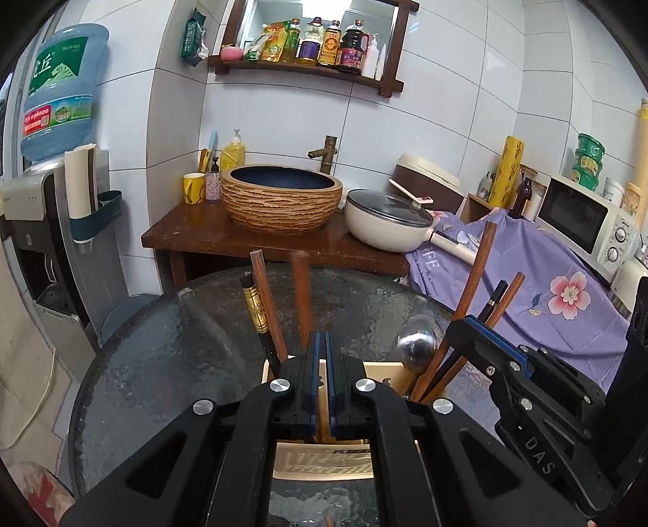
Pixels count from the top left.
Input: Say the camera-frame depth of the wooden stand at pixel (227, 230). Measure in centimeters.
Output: Looks like 67.5 cm.
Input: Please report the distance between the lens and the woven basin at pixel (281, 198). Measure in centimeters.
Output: Roughly 59.7 cm.
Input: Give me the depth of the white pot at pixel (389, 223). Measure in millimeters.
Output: About 643 mm from the camera.
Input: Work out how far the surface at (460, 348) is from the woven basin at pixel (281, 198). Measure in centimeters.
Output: Estimated: 55.8 cm.
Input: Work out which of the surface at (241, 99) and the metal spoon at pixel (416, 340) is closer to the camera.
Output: Should be the metal spoon at pixel (416, 340).
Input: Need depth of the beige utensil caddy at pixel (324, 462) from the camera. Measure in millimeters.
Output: Its depth is about 150 mm.
